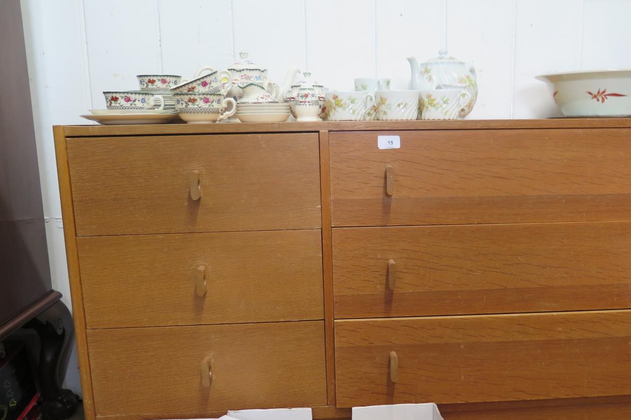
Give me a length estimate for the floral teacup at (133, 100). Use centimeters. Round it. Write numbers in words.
Eleven centimetres
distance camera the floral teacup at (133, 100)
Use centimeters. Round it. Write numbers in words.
One hundred sixty-three centimetres
